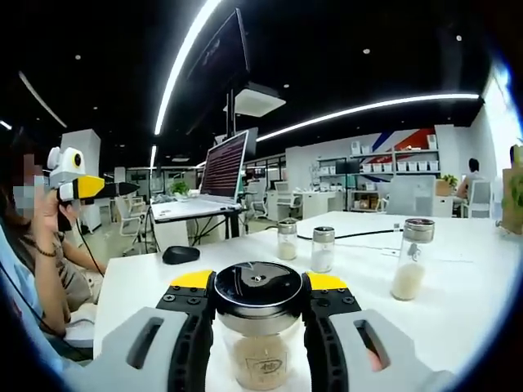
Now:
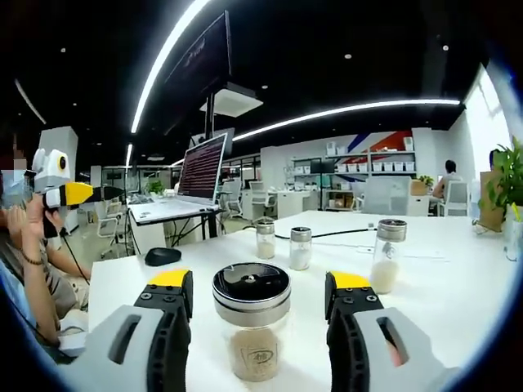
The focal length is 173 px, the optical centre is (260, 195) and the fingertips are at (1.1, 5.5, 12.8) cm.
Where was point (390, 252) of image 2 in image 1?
[416, 255]
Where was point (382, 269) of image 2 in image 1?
[407, 272]
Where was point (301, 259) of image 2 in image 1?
[324, 261]
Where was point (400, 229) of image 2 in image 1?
[428, 228]
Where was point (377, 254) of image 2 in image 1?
[402, 256]
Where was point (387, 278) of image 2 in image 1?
[412, 282]
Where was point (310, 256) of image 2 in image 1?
[332, 257]
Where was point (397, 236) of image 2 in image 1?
[424, 236]
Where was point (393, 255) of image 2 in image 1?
[419, 257]
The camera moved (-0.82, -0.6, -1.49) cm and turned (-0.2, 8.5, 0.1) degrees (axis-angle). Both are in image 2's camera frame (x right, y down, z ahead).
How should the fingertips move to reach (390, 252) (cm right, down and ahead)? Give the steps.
Match in image 1: (416, 255)
Lens distortion: too large to triangulate
Depth ≈ 20.0 cm
Right of the camera ≈ 20.1 cm
Down from the camera ≈ 8.9 cm
Offset = (right, down, depth) − fingertips = (20.1, 8.9, 20.0) − (1.1, 5.5, 12.8) = (19.0, 3.4, 7.2) cm
Would closing now pinch that exact spot? no
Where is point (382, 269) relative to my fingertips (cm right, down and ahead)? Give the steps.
Match in image 1: (407, 272)
Lens distortion: too large to triangulate
Depth ≈ 20.9 cm
Right of the camera ≈ 20.0 cm
Down from the camera ≈ 12.0 cm
Offset = (right, down, depth) − fingertips = (20.0, 12.0, 20.9) − (1.1, 5.5, 12.8) = (18.9, 6.5, 8.1) cm
Would closing now pinch that exact spot? no
